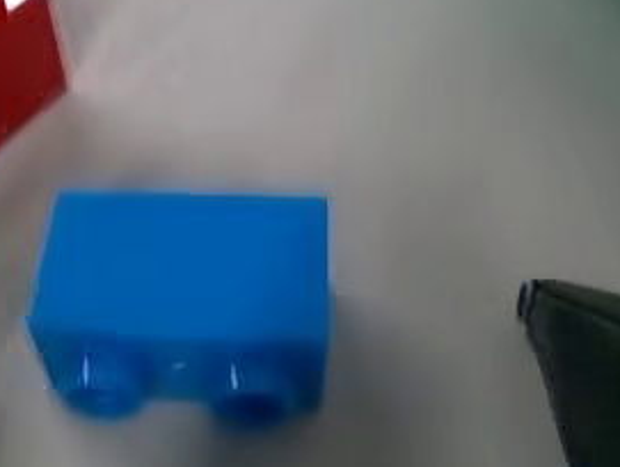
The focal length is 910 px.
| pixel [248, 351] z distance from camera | 9.7 centimetres |
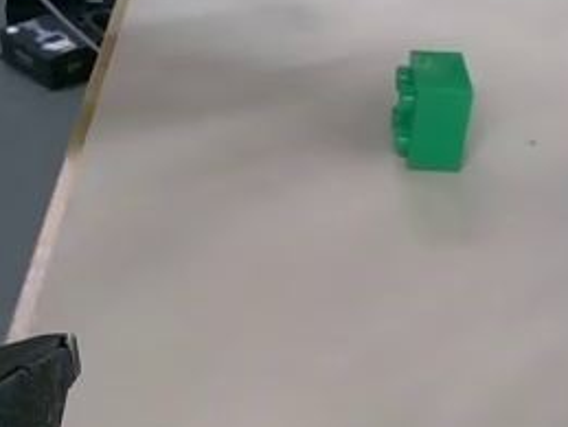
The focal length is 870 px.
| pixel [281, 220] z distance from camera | 28.8 centimetres |
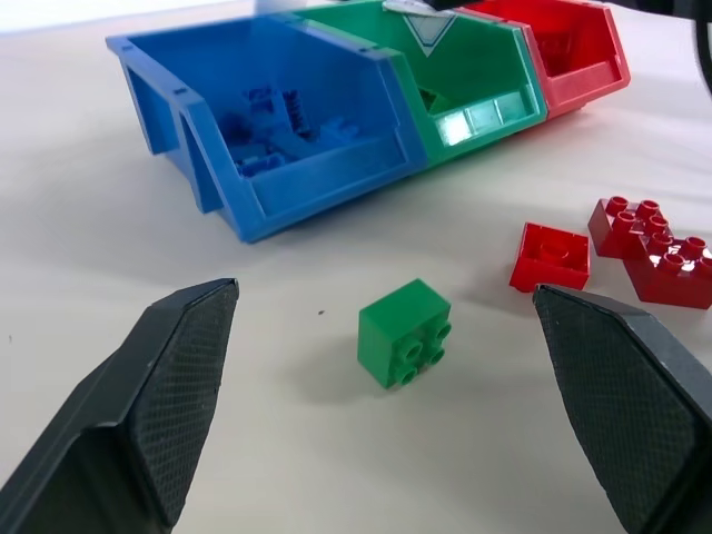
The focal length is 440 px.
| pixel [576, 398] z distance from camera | 8.4 centimetres |
